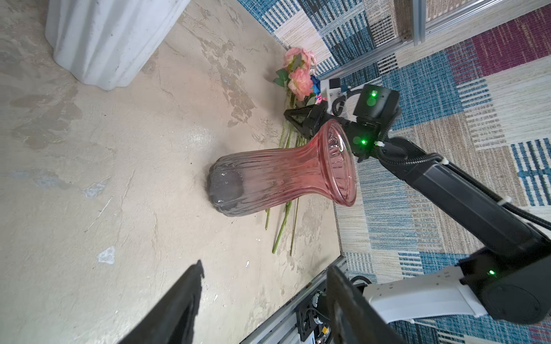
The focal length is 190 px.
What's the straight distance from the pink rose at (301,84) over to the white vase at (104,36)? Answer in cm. 48.0cm
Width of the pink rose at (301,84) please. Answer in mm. 70mm
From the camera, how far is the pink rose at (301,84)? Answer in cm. 56.4cm
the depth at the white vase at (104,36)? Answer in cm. 17.1cm
